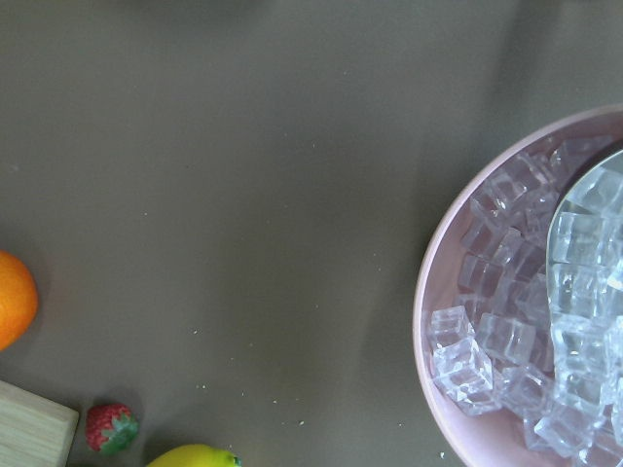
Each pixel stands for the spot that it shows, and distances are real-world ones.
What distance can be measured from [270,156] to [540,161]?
16.5 cm

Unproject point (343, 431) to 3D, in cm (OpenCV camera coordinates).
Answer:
(2.1, 14.0, 31.6)

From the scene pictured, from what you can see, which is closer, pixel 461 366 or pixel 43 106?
pixel 461 366

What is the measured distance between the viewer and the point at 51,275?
32.5cm

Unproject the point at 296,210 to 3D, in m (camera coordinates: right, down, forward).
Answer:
(-0.011, -0.015, 0.308)

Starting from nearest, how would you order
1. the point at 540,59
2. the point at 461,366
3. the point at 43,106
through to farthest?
1. the point at 461,366
2. the point at 540,59
3. the point at 43,106

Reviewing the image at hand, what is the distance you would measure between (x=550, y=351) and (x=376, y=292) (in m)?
0.11

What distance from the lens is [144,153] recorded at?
313 millimetres

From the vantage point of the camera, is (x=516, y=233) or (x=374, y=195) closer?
(x=516, y=233)

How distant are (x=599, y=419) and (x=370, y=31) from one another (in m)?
0.26

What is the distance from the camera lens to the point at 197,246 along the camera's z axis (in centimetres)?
31.5

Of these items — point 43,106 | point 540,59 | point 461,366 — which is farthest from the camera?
point 43,106

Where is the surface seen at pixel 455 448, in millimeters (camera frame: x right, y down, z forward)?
(66, 101, 209)

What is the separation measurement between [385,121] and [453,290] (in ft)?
0.39

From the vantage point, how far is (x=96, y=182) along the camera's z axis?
1.039ft

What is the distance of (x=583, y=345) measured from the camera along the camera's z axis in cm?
21.3

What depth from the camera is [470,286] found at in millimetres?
280

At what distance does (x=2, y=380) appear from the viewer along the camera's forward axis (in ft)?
1.09

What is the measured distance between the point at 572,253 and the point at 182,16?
0.28 meters

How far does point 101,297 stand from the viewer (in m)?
0.32

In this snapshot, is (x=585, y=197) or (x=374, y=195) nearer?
(x=585, y=197)

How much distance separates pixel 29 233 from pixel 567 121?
34.3cm

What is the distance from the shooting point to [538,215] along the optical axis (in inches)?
9.52
